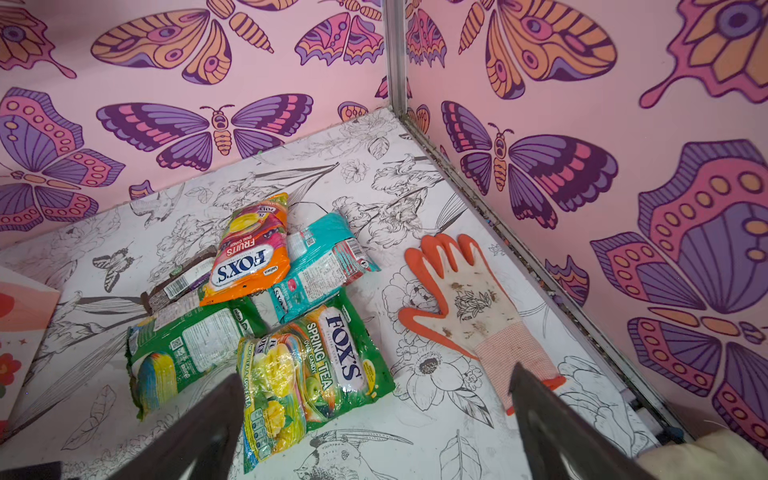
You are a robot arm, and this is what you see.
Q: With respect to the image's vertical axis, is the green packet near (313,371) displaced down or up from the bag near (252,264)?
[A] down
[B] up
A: A
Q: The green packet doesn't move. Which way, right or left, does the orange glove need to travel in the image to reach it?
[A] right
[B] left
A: B
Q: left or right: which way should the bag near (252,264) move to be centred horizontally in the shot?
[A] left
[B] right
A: B
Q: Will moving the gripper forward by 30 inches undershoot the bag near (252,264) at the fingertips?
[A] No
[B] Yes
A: A
